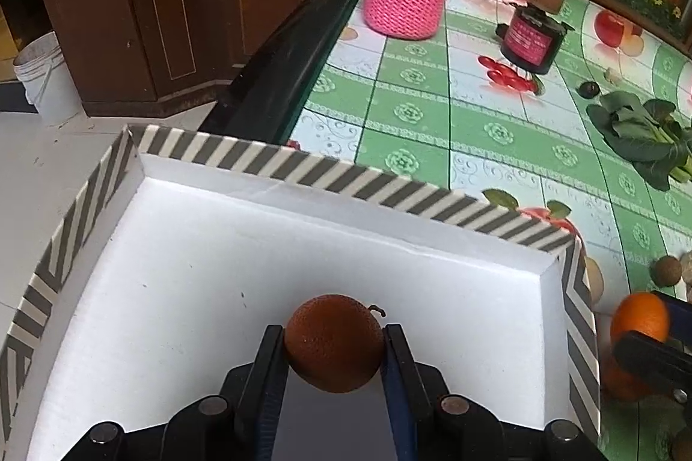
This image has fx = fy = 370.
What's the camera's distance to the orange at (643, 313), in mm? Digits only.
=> 112
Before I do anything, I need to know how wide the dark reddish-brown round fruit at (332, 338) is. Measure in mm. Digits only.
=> 31
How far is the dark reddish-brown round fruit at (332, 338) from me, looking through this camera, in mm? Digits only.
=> 104
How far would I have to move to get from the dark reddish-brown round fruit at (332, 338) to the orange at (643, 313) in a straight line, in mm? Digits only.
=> 130
